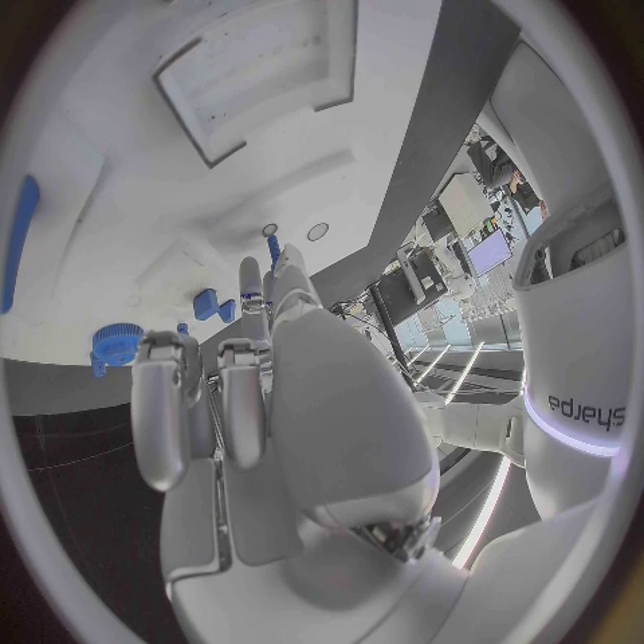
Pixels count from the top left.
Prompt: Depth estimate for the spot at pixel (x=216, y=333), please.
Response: 28.9 cm.

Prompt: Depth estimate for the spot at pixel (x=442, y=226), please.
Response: 210.3 cm.

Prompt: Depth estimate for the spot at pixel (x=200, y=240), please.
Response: 11.0 cm.

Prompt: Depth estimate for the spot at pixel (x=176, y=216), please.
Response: 8.4 cm.

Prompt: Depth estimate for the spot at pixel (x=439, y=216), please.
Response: 211.9 cm.

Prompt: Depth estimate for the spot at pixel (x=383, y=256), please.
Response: 37.8 cm.

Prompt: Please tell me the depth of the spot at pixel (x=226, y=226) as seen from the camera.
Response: 11.3 cm.

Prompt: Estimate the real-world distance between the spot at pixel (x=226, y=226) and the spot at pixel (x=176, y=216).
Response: 3.6 cm.

